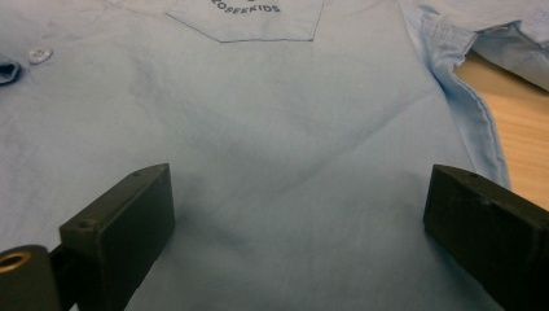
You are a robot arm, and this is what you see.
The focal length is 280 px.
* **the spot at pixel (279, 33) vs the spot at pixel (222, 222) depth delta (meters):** 0.051
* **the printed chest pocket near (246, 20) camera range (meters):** 0.157
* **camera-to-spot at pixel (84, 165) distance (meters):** 0.111
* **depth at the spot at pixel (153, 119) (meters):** 0.122
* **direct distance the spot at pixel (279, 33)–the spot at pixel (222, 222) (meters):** 0.105
